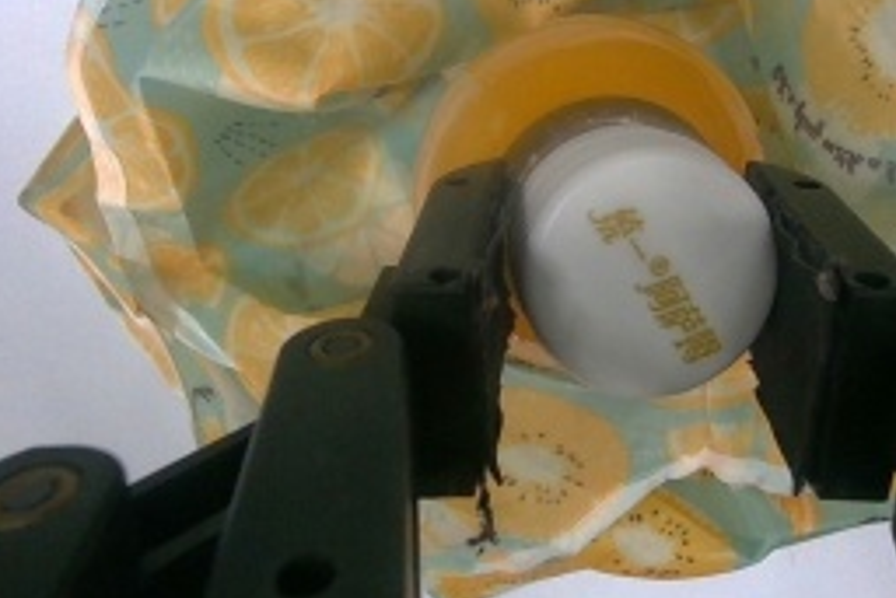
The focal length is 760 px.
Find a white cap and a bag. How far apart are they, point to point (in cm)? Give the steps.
White cap: at (645, 271), depth ≈ 9.1 cm
Bag: at (894, 36), depth ≈ 18.4 cm
Offset in the image plane ≈ 8.6 cm
Depth offset = 18.4 - 9.1 = 9.3 cm
Distance = √(offset in the image plane² + depth offset²) = √(8.6² + 9.3²) = 12.7 cm
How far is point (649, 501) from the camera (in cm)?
20.5
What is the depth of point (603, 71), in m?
0.134
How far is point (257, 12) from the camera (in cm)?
15.0
